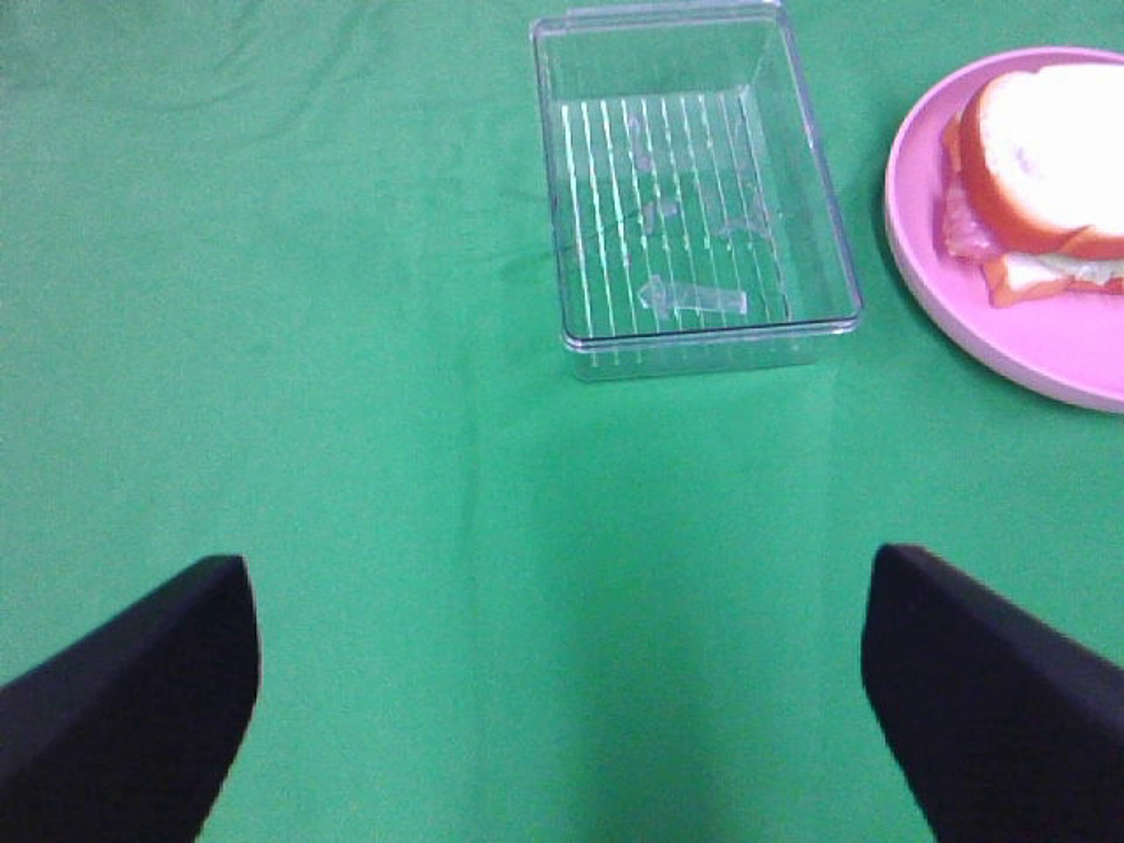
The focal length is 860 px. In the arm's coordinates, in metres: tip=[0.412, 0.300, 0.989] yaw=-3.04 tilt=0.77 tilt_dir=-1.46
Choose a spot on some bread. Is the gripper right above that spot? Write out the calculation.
Bread: pixel (1037, 162)
Going straight down, the gripper lands at: (551, 708)
Gap right in the image ≈ 0.228 m
Gap up in the image ≈ 0.240 m
Image right, in the arm's axes = (cos(yaw), sin(yaw)) = (cos(-3.04), sin(-3.04)) = (-0.995, -0.101)
Image up, in the arm's axes = (-sin(yaw), cos(yaw)) = (0.101, -0.995)
Move = gap right × image right + gap up × image up = 0.228 × (-0.995, -0.101) + 0.240 × (0.101, -0.995) = (-0.203, -0.262) m
Target = tip + move = (0.412, 0.300) + (-0.203, -0.262) = (0.209, 0.038) m
Distance to move = √((-0.203)² + (-0.262)²) = 0.331 m
Lined up (within 0.02 m)? 0.331 ≥ 0.02, so no
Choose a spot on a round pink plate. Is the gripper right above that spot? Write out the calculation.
Round pink plate: pixel (1059, 346)
Going straight down, the gripper lands at: (551, 708)
Gap right in the image ≈ 0.245 m
Gap up in the image ≈ 0.165 m
Image right, in the arm's axes = (cos(yaw), sin(yaw)) = (cos(-3.04), sin(-3.04)) = (-0.995, -0.101)
Image up, in the arm's axes = (-sin(yaw), cos(yaw)) = (0.101, -0.995)
Move = gap right × image right + gap up × image up = 0.245 × (-0.995, -0.101) + 0.165 × (0.101, -0.995) = (-0.227, -0.189) m
Target = tip + move = (0.412, 0.300) + (-0.227, -0.189) = (0.185, 0.111) m
Distance to move = √((-0.227)² + (-0.189)²) = 0.295 m
Lined up (within 0.02 m)? 0.295 ≥ 0.02, so no
